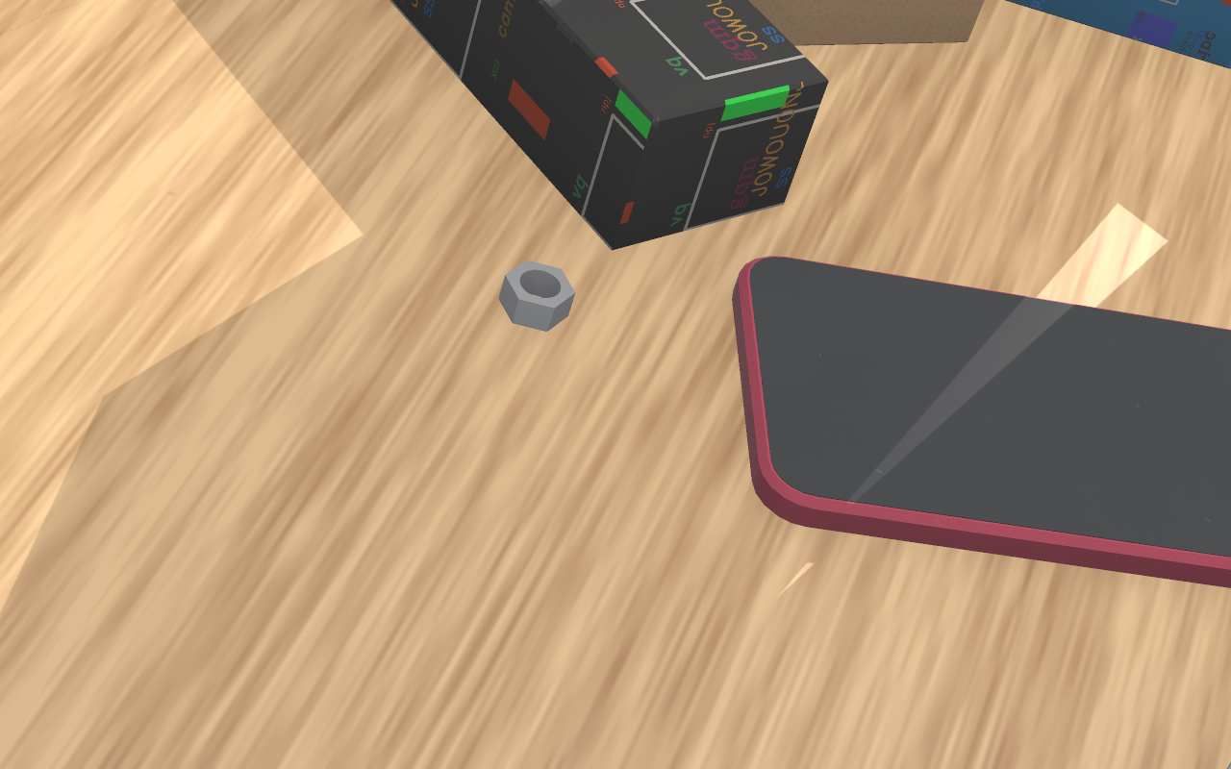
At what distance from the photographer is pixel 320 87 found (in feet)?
1.954

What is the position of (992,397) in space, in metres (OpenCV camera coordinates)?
(0.078, 0.003, 0.560)

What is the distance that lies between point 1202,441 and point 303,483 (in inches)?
7.49

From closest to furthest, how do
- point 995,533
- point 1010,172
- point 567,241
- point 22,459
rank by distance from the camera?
point 22,459
point 995,533
point 567,241
point 1010,172

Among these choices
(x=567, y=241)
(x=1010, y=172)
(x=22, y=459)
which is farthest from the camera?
(x=1010, y=172)

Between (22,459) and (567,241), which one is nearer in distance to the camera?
(22,459)

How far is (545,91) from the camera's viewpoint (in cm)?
58.2

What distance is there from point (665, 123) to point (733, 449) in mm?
69

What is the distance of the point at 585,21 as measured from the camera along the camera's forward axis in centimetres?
57.4

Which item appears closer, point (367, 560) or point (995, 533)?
point (367, 560)

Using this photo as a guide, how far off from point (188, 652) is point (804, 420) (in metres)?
0.138

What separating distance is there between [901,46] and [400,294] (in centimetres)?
17.2

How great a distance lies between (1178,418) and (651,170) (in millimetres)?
122

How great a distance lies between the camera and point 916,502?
53.1 centimetres

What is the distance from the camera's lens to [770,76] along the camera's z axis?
57.6 cm

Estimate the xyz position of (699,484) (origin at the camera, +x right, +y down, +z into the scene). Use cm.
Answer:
(1.6, 2.0, 53.2)

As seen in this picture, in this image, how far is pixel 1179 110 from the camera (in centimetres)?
67.3

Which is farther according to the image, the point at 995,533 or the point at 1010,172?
the point at 1010,172

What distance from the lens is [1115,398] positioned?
570 millimetres

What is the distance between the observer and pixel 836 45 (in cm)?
65.7

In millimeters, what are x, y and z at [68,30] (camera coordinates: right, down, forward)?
(-118, -77, 589)

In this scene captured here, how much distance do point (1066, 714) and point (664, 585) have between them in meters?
0.079

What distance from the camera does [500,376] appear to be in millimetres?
541
